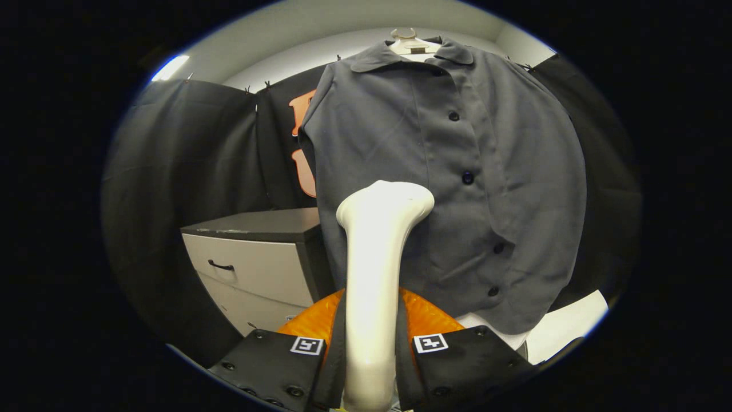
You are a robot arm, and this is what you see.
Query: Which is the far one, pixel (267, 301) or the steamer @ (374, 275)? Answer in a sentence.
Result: Pixel (267, 301), it's more distant.
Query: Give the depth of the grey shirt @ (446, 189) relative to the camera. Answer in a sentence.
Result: The depth is 237 mm.
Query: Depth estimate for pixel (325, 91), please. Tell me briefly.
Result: Around 270 mm.
